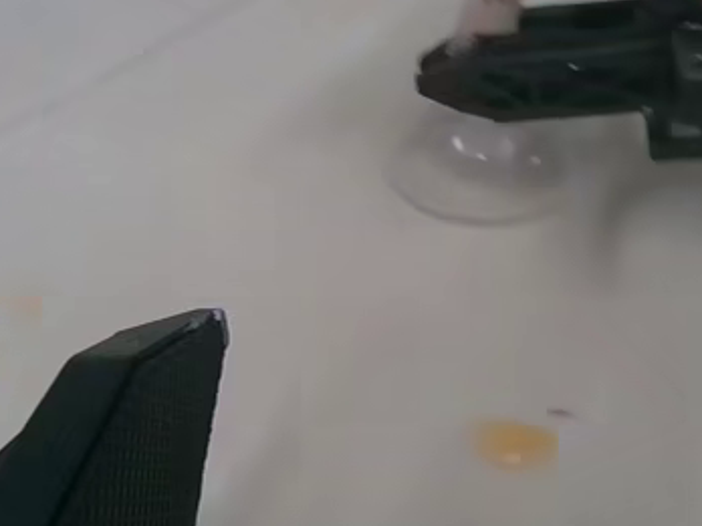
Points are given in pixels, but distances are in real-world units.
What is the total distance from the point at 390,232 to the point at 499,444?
81mm

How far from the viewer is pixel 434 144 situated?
281 millimetres

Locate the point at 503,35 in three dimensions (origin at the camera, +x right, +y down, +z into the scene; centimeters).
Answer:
(4.5, -6.8, 23.4)

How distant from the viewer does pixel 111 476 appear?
2.78 inches

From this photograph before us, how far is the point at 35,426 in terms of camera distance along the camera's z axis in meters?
0.07

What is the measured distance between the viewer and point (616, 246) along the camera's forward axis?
9.42 inches

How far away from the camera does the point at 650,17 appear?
21.5 centimetres

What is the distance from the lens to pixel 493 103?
239 mm

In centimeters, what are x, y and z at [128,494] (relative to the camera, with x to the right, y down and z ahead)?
(-2.0, 2.1, 7.3)

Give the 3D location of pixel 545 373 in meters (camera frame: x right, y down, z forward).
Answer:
(0.051, 0.029, 0.206)

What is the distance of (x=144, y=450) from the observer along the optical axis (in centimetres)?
7.7

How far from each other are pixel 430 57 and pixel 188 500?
188 millimetres

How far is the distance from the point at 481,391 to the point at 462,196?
80mm

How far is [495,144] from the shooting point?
0.920 feet

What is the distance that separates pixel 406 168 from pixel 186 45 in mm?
125

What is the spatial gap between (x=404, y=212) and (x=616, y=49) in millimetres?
81

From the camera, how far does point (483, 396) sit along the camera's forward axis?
0.660 feet
